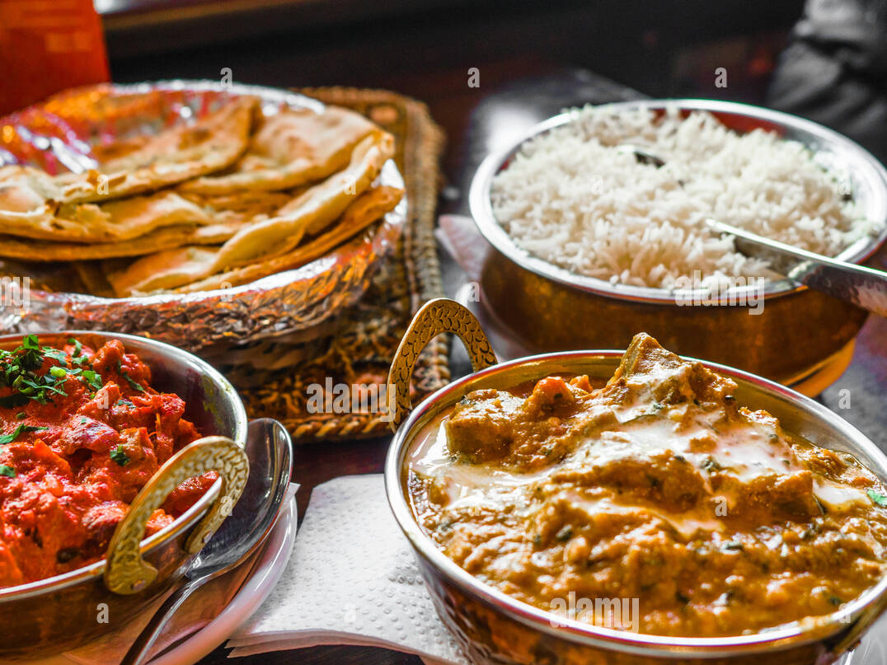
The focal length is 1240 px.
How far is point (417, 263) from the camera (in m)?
0.526
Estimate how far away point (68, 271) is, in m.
0.474
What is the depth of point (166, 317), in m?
0.422
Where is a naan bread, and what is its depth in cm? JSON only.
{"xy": [105, 181], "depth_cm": 48.7}
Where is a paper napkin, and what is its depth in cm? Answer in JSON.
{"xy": [400, 607], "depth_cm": 34.6}
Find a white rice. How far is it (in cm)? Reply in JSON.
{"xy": [665, 200], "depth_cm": 47.3}
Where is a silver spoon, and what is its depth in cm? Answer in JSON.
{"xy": [199, 573], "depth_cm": 35.1}
